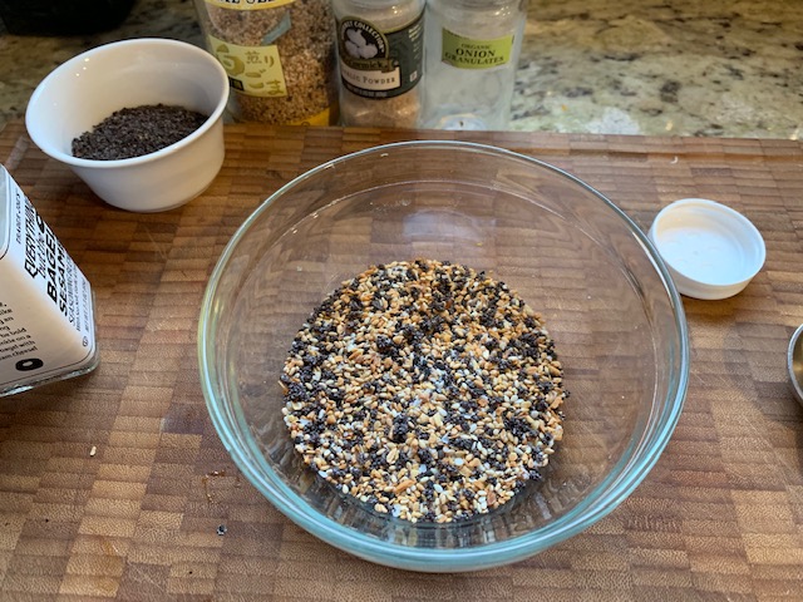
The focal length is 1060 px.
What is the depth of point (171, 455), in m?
0.393
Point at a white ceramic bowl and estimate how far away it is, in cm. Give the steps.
Position in the image: (128, 89)
Endpoints: (33, 97), (221, 137)
Size in pixels = √((221 - 33)² + (137 - 97)²) = 192 px
Real size ≈ 8.2 cm
Distance = focal length × real size / size in pixels = 1060 × 8.2 / 192 = 45.3 cm
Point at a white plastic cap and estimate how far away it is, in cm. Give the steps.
Position in the image: (708, 247)
Endpoints: (656, 216), (754, 275)
Size in pixels = √((754 - 656)² + (275 - 216)²) = 114 px
Real size ≈ 4.7 cm
Distance = focal length × real size / size in pixels = 1060 × 4.7 / 114 = 43.7 cm
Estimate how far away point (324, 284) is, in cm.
45.0
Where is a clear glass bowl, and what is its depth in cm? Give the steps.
Position in the image: (473, 232)
Endpoints: (206, 296), (688, 368)
Size in pixels = √((688 - 206)² + (368 - 296)²) = 487 px
Real size ≈ 19.6 cm
Distance = focal length × real size / size in pixels = 1060 × 19.6 / 487 = 42.7 cm
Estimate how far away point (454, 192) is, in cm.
46.2
